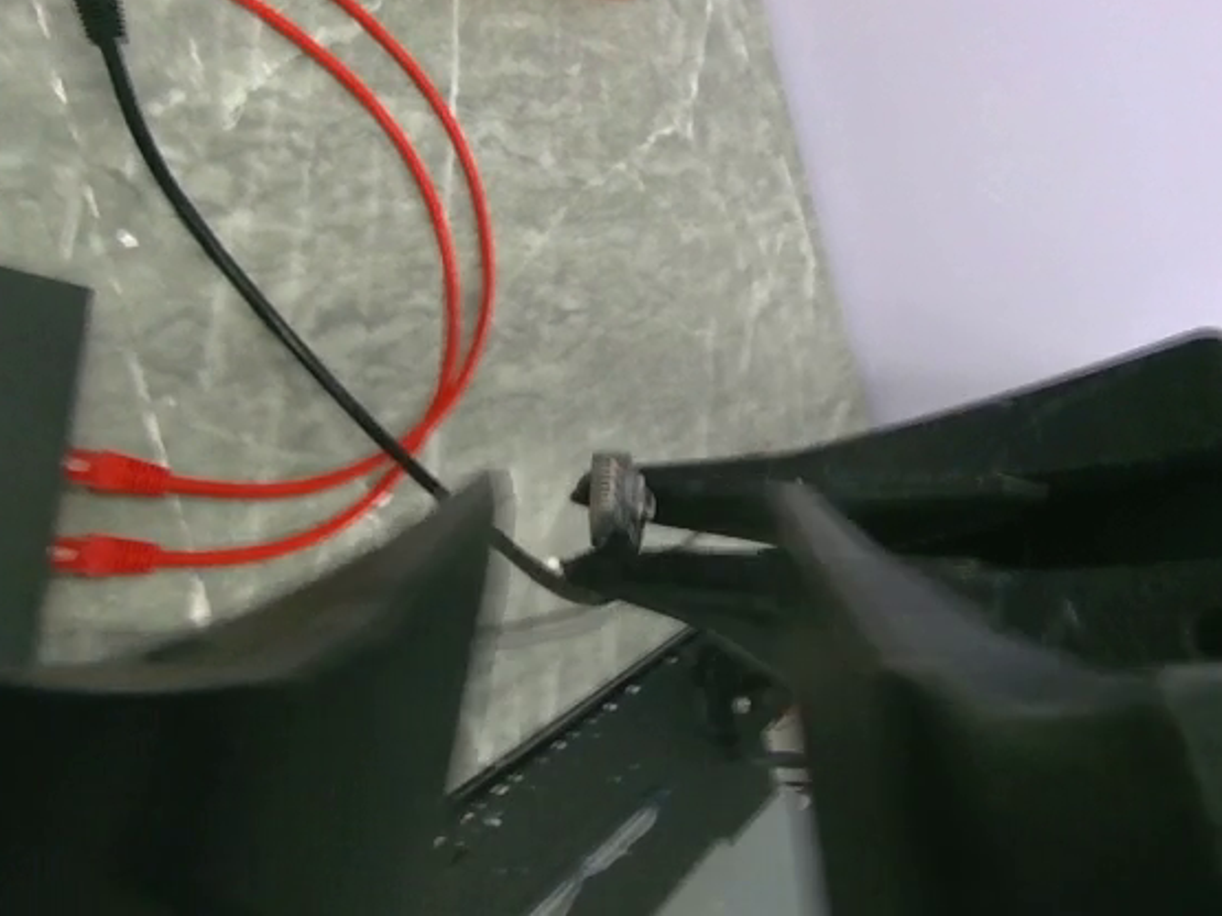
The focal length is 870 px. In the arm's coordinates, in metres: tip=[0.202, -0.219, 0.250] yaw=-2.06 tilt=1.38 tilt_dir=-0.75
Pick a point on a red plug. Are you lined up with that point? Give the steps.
Red plug: at (95, 553)
Where the gripper would land, going straight down: (589, 503)
Gap right in the picture ≈ -0.006 m
Gap up in the picture ≈ 0.011 m (measured in the arm's xy plane; from this camera angle, the point appears below the landing spot)
Picture right, in the arm's axes = (cos(yaw), sin(yaw)) = (cos(-2.06), sin(-2.06)) = (-0.470, -0.883)
Picture up, in the arm's axes = (-sin(yaw), cos(yaw)) = (0.883, -0.470)
Move = gap right × picture right + gap up × picture up = -0.006 × (-0.470, -0.883) + 0.011 × (0.883, -0.470) = (0.013, 0.000) m
New position = tip + move = (0.202, -0.219) + (0.013, 0.000) = (0.215, -0.219) m
Distance to move = √(0.013² + 0.000²) = 0.013 m
Lined up (within 0.02 m)? 0.013 < 0.02, so yes
